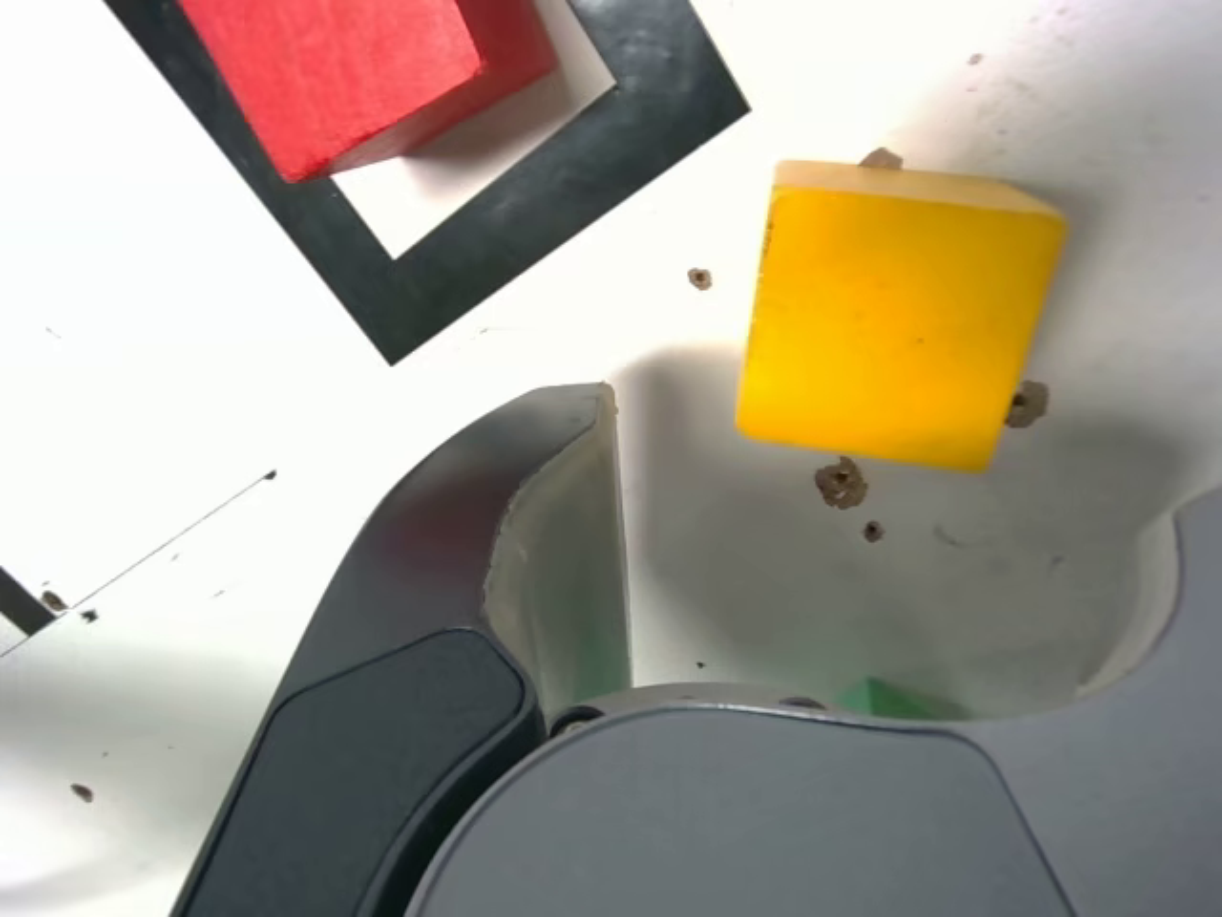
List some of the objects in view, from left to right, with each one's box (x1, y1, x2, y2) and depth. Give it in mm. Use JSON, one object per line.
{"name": "red block", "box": [179, 0, 556, 181], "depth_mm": 110}
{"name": "yellow block", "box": [737, 162, 1065, 470], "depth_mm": 109}
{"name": "green block", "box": [836, 678, 964, 720], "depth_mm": 189}

